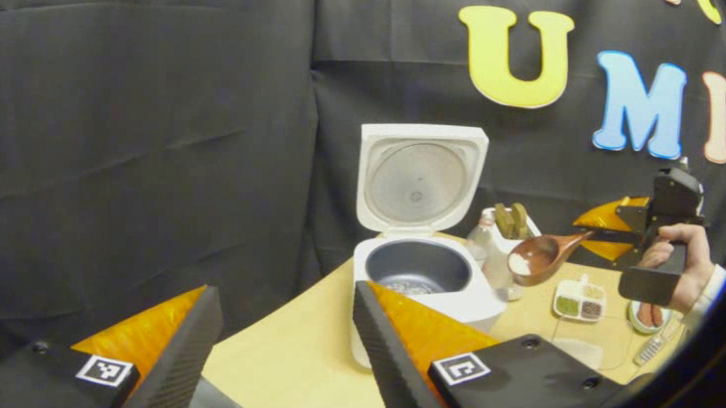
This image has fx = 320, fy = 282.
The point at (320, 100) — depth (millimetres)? 1150 mm
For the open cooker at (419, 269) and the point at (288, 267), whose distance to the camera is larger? the point at (288, 267)
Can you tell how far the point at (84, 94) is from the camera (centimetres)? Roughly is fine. 43 cm
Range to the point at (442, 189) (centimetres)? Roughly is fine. 70 cm
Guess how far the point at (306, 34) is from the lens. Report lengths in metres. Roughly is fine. 0.99 m
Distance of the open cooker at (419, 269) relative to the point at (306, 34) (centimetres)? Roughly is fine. 97 cm
